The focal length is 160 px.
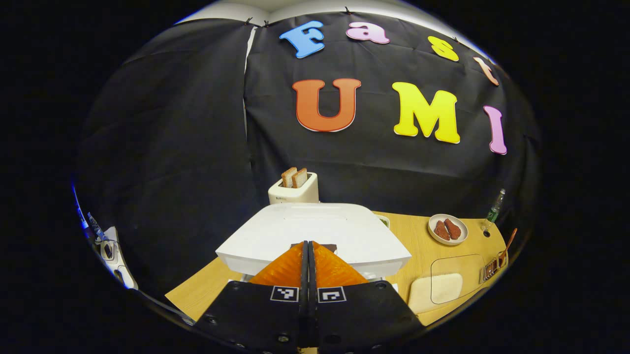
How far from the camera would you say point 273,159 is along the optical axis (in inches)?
30.71

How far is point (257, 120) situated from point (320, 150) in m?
0.378

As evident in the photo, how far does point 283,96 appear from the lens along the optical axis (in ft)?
2.186

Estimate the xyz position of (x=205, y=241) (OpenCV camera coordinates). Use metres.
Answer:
(-0.573, 0.377, 0.619)

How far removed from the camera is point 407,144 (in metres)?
0.606

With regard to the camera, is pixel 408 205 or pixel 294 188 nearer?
pixel 294 188

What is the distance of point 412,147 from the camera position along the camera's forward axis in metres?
0.600

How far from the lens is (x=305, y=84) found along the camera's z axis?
62.8 cm

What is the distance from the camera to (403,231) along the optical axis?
0.477 m

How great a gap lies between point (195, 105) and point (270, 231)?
0.727 metres

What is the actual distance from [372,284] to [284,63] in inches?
37.24

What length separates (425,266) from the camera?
298 millimetres

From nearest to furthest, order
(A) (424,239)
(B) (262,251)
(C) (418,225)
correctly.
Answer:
(B) (262,251)
(A) (424,239)
(C) (418,225)

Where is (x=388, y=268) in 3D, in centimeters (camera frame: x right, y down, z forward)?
(8.3, 11.4, 13.4)

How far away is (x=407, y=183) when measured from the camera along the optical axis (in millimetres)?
648

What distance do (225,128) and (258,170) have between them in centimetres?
31.4

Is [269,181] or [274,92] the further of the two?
[269,181]

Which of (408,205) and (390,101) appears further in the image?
(408,205)

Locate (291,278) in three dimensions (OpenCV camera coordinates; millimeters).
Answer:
(-15, 77, 87)

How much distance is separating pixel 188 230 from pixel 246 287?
2.548ft

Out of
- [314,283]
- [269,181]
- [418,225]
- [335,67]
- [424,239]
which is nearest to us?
[314,283]

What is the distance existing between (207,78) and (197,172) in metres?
0.539

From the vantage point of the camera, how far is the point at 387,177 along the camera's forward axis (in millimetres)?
674
